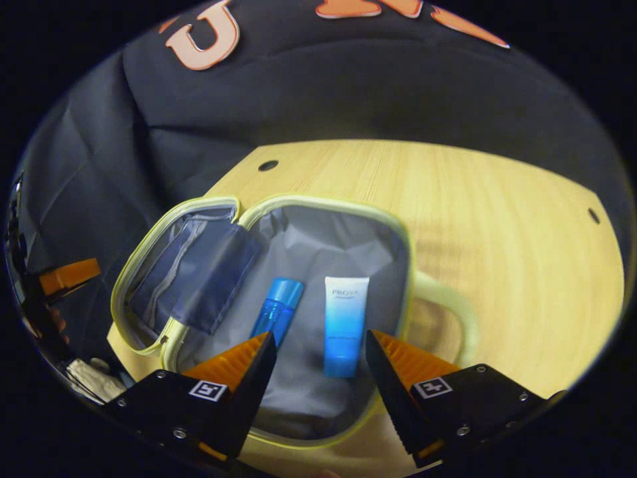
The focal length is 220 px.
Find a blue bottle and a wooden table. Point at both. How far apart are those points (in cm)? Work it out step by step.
Blue bottle: at (277, 313), depth ≈ 23.1 cm
Wooden table: at (486, 212), depth ≈ 24.7 cm
Gap in the image plane ≈ 33.7 cm
Depth gap = 24.7 − 23.1 = 1.6 cm
Distance = √(gap in the image plane² + depth gap²) = √(33.7² + 1.6²) = 33.7 cm
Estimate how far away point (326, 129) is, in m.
0.49
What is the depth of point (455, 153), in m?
0.34
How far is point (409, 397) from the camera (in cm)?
6.4
